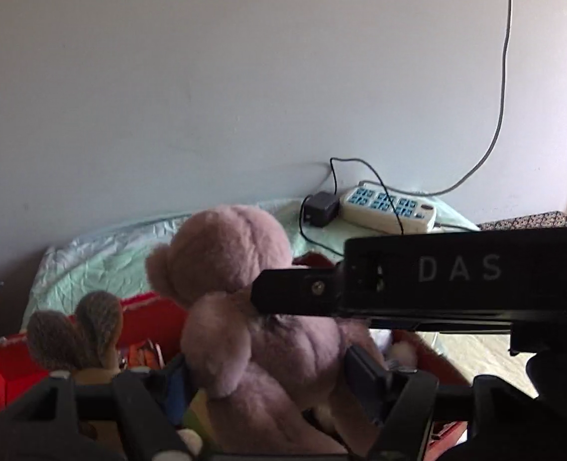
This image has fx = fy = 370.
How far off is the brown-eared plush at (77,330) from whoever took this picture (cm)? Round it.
18 cm.
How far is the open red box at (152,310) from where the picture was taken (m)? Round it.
0.25 m.
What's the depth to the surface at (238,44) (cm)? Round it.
52 cm.
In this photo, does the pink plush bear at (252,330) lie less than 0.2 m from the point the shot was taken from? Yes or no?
Yes.
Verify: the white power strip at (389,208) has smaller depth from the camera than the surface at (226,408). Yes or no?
No.
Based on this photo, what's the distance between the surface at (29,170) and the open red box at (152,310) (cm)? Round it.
41 cm.
